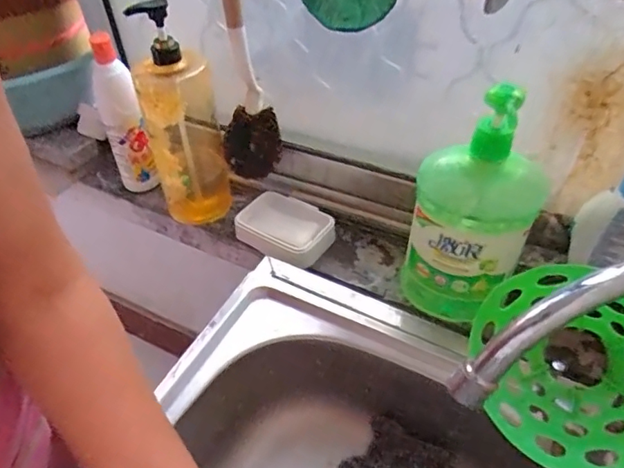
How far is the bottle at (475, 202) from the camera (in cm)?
53.6
